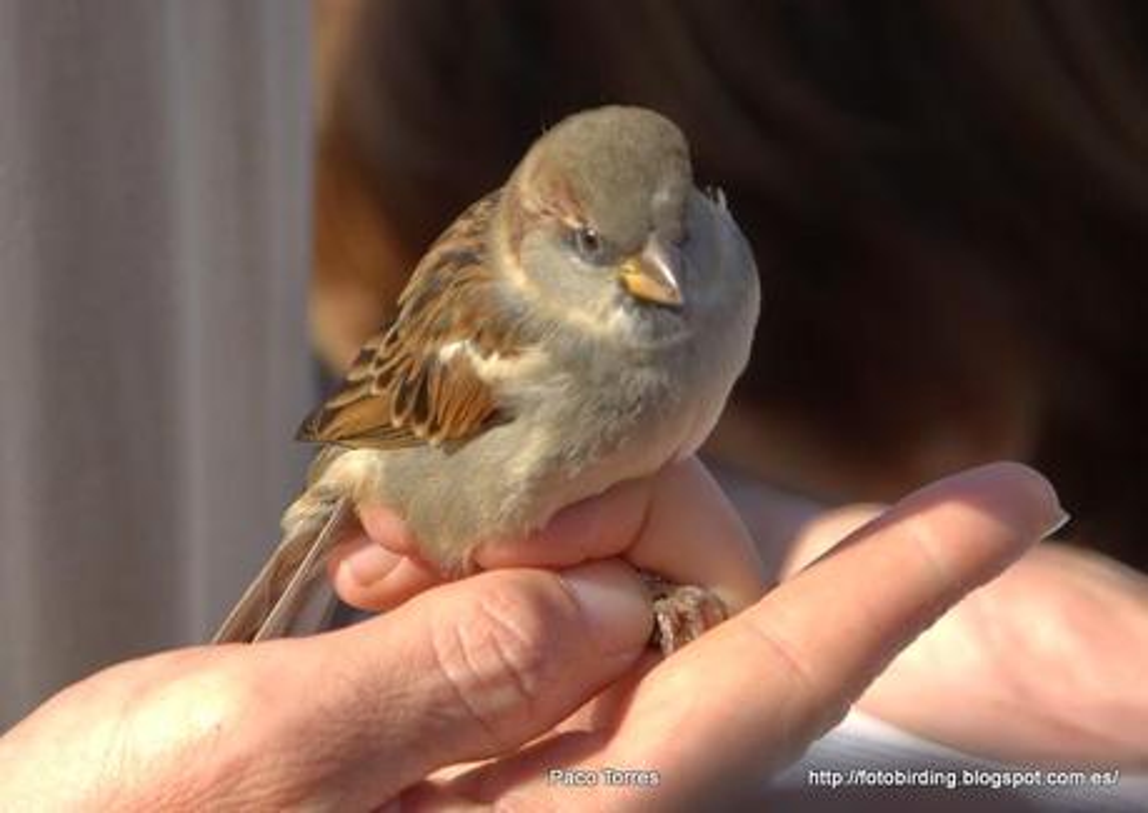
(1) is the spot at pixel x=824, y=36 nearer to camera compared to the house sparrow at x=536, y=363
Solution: No
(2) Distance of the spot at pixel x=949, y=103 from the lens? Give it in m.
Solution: Roughly 0.442 m from the viewpoint.
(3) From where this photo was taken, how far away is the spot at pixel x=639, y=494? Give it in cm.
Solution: Somewhere near 33.7 cm.
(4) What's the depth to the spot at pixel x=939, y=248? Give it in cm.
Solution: The camera is 45.1 cm from the spot at pixel x=939, y=248.
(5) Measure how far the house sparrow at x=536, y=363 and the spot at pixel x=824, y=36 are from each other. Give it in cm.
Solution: Roughly 13.7 cm.
